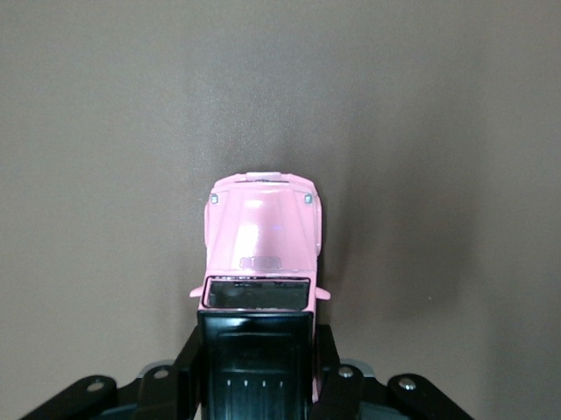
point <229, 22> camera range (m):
0.157
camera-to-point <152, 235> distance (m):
0.168
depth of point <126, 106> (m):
0.162
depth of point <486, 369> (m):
0.169
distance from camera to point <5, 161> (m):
0.167
